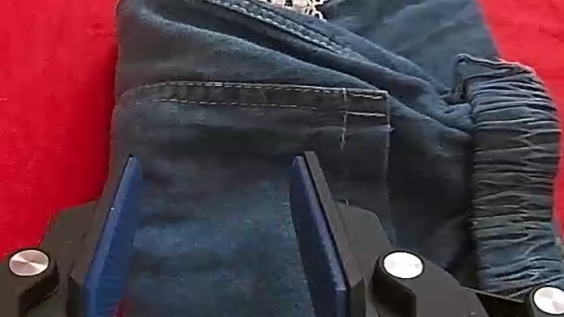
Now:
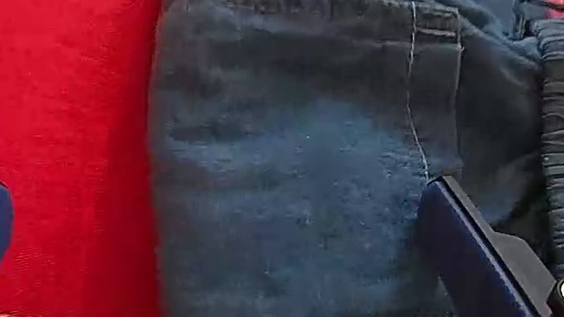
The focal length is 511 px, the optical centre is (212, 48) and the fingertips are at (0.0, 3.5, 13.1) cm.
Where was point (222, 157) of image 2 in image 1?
[174, 241]
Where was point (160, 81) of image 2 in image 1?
[116, 172]
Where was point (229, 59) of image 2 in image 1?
[175, 152]
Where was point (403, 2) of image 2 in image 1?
[334, 89]
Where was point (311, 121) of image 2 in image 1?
[252, 205]
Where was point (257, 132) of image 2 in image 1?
[204, 217]
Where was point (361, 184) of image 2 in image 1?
[295, 262]
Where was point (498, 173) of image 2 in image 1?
[429, 237]
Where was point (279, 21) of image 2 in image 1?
[219, 114]
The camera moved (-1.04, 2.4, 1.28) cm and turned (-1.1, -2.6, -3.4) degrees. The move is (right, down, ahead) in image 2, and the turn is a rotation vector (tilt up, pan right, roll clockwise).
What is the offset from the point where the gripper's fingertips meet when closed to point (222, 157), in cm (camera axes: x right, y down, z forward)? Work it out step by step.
In image 1: (174, 241)
Lens distortion: too large to triangulate
Depth ≈ 12.1 cm
Right of the camera = (x - centre x) · depth / focal length = (222 - 212) · 12.1 / 511 = 0.2 cm
Down from the camera = (y - centre y) · depth / focal length = (157 - 48) · 12.1 / 511 = 2.6 cm
From the fingertips = (right, down, depth) - fingertips = (0.2, 2.6, 12.1) - (0.0, 3.5, 13.1) = (0.2, -0.9, -1.0) cm
Is that point where the fingertips would close? maybe
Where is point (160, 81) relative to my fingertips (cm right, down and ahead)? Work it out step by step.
In image 1: (116, 172)
Lens distortion: small
Without the rotation = (116, 172) rotated by (1.1, 2.6, 3.4) degrees = (133, 156)
Parallax in y = 156 - 81 = 75 px
Pixels from centre = 156 - 48 = 108 px
Depth = (focal length · move down - pixels from centre · move ahead) / parallax = (511 · 2.4 - 108 · 1.28) / 75 = (1226.4 - 138.24) / 75 = 1088.16 / 75 = 14.5 cm
Right of the camera = (x - centre x) · depth / focal length = (160 - 212) · 14.5 / 511 = -1.5 cm
Down from the camera = (y - centre y) · depth / focal length = (81 - 48) · 14.5 / 511 = 0.9 cm
From the fingertips = (right, down, depth) - fingertips = (-1.5, 0.9, 14.5) - (0.0, 3.5, 13.1) = (-1.5, -2.6, 1.4) cm
Is that point where the fingertips would close? no
